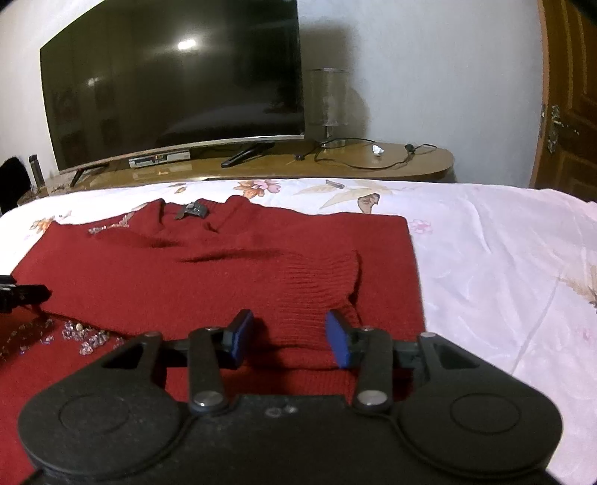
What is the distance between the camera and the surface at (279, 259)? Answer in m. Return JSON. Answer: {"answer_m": 0.203}
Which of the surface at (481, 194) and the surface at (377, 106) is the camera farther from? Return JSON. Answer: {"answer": "surface at (377, 106)"}
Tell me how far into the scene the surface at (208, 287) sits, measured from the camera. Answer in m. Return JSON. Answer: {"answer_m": 0.184}
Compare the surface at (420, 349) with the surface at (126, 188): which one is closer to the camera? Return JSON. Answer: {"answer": "surface at (420, 349)"}
